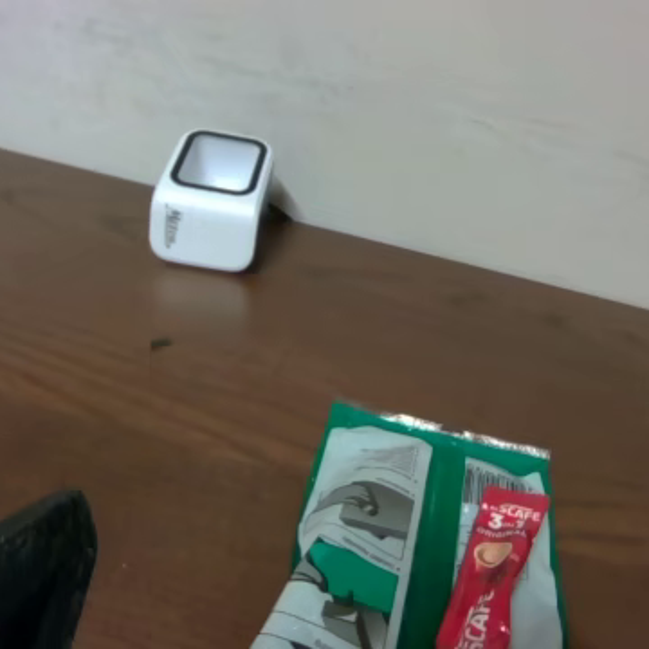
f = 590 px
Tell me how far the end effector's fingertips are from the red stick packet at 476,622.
16.5 centimeters
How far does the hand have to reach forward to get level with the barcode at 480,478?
18.7 centimeters
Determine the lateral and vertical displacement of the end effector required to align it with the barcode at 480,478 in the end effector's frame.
right 5.6 centimeters and down 14.2 centimeters
